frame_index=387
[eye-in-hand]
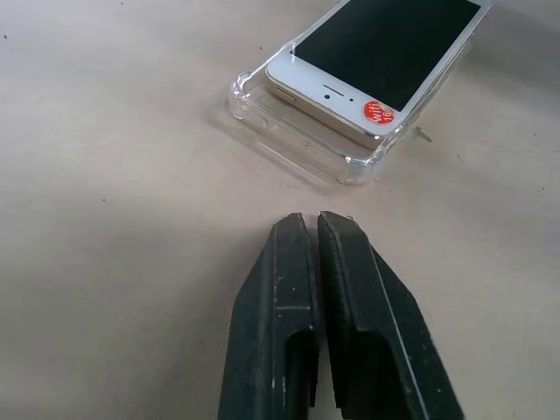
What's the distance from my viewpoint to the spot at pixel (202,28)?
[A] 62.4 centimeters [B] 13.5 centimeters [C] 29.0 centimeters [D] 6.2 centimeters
[B]
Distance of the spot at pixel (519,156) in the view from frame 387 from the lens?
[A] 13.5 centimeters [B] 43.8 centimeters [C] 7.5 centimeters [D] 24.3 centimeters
[A]
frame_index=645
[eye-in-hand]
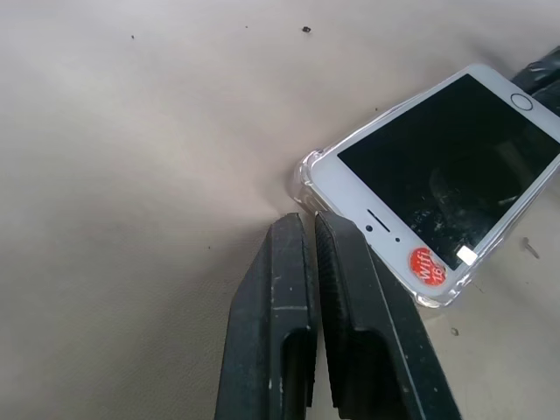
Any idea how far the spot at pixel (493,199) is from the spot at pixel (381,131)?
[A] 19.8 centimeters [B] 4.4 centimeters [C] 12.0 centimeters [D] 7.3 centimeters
[B]
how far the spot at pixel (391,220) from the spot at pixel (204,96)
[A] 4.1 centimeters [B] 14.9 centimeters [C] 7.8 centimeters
[C]
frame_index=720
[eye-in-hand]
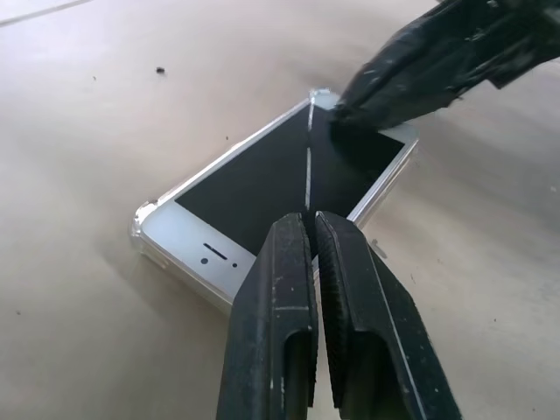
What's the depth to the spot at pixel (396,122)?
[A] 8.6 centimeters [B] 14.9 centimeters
[B]
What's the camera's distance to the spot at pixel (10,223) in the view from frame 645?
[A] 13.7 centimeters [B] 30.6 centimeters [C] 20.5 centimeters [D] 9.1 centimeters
[D]
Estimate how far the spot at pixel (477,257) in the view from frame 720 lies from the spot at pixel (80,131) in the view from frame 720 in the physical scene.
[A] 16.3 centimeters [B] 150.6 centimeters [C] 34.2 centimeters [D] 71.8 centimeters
[A]
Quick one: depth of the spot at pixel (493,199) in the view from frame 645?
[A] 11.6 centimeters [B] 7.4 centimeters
[A]
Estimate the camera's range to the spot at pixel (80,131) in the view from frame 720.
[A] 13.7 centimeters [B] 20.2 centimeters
[A]
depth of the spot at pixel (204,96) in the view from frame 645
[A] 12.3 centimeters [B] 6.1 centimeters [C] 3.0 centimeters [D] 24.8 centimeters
[A]
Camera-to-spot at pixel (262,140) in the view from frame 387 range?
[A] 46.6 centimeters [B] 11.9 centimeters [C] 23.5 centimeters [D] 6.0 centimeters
[B]
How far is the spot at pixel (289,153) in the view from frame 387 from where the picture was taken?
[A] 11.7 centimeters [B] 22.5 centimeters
[A]
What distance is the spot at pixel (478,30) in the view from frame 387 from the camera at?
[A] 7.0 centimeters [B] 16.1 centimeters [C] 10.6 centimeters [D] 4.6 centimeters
[B]
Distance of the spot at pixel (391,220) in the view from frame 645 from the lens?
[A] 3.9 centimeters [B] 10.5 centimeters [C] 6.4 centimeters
[B]
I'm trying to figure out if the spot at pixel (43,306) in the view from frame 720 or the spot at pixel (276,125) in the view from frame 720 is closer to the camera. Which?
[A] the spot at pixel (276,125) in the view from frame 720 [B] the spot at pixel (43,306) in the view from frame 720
[B]
